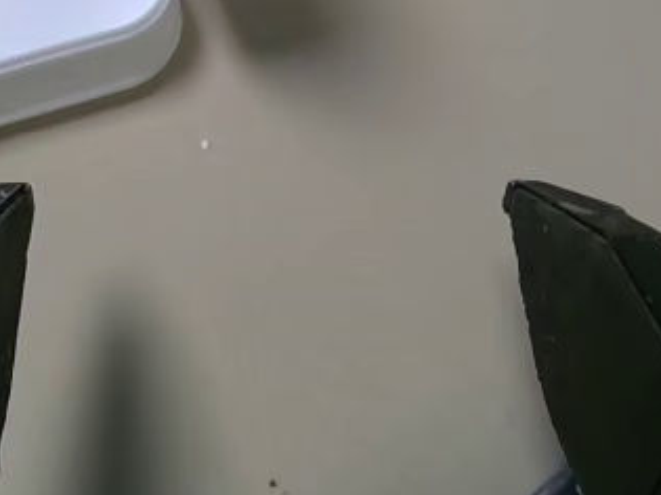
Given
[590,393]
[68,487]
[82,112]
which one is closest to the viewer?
[590,393]

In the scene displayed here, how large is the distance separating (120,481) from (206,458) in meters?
0.01

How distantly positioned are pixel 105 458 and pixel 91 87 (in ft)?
0.24

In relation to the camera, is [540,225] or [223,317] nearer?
[540,225]

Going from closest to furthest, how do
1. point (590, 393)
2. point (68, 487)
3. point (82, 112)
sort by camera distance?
point (590, 393) → point (68, 487) → point (82, 112)

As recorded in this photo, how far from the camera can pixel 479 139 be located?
0.546 ft

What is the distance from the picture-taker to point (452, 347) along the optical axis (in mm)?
150

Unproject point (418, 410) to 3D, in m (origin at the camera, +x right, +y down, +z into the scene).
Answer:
(0.014, 0.027, 0.146)

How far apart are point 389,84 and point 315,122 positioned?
18 mm

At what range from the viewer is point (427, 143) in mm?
166

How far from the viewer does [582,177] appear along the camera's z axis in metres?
0.17

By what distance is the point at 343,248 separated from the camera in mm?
155

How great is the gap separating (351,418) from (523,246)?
43mm

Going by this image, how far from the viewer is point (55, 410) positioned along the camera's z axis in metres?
0.14

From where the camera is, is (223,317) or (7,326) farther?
(223,317)

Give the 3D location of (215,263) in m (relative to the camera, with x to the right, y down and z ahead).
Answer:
(-0.021, 0.003, 0.152)

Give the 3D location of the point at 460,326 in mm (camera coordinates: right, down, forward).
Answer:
(22, 13, 152)

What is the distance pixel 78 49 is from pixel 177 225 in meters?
0.04

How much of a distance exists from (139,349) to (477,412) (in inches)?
2.31

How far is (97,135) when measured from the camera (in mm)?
161

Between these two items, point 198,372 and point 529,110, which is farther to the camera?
point 529,110

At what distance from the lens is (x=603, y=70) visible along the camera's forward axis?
0.572 ft

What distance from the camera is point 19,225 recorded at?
11.1 cm
